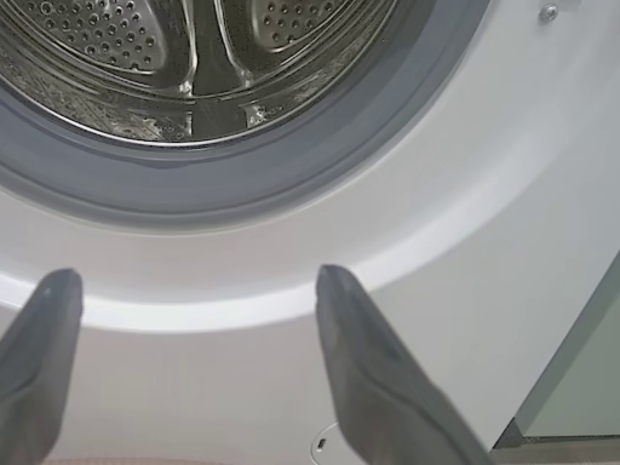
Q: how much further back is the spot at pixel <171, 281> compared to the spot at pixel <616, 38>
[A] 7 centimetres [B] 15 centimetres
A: A
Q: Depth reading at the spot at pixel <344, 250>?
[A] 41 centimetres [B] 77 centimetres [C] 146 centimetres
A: A
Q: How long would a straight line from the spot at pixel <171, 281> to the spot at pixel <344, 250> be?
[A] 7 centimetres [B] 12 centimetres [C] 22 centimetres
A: B
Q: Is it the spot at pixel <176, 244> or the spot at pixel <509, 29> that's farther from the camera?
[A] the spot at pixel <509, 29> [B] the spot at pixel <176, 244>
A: B
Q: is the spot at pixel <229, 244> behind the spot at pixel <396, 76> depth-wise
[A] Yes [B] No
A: A
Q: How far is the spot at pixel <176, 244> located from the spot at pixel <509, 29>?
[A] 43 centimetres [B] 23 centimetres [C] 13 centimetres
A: B
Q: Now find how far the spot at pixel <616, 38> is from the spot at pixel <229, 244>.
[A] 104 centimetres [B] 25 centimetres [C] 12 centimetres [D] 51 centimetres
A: B
